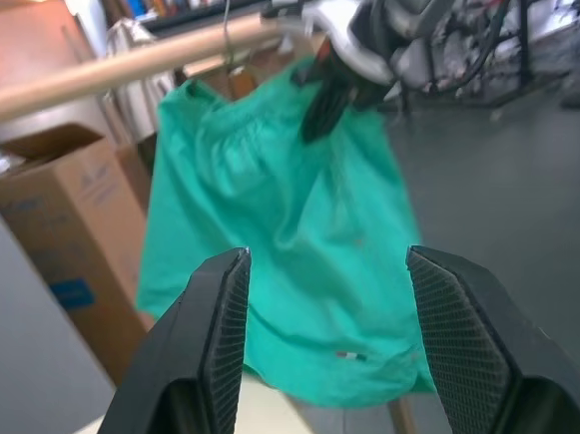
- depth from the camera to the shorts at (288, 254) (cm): 36
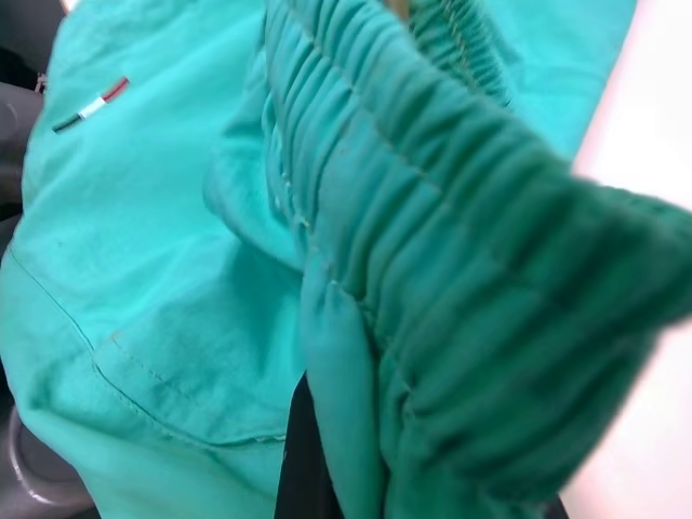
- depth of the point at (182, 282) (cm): 11
